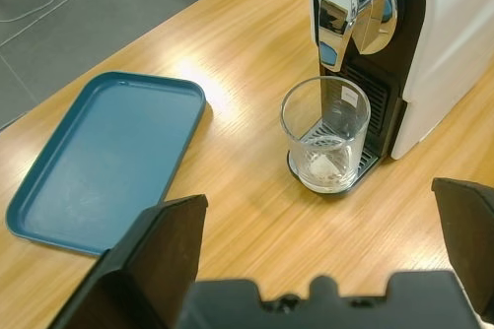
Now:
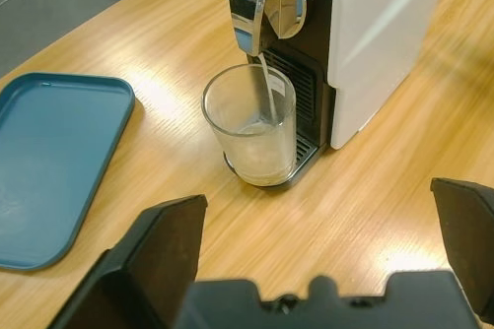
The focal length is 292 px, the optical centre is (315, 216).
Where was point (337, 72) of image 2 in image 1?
[414, 87]
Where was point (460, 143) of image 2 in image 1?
out of view
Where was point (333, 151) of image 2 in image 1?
[392, 161]
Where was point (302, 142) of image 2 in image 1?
[365, 152]
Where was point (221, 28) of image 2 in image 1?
[287, 33]
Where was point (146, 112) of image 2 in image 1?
[215, 114]
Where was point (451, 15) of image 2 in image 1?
out of view
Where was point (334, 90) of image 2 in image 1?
[406, 104]
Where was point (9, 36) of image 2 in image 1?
[77, 29]
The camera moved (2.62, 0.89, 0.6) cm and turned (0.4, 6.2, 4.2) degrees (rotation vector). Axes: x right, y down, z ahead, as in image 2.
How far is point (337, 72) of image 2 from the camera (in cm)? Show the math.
Same point in image 1: (414, 87)
Lens distortion: small
Without the rotation = (414, 87) rotated by (-0.4, -6.2, -4.2) degrees = (370, 87)
Parallax in x = 370 - 337 = 33 px
Pixels from centre = 370 - 315 = 55 px
Depth = (focal length * move right - pixels from centre * move ahead) / parallax = (292 * 2.62 - 55 * 0.6) / 33 = (765.04 - 33) / 33 = 732.04 / 33 = 22.2 cm
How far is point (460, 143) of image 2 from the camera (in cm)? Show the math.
Same point in image 1: out of view, so can't triangulate
Depth by eye ~ 35.1 cm
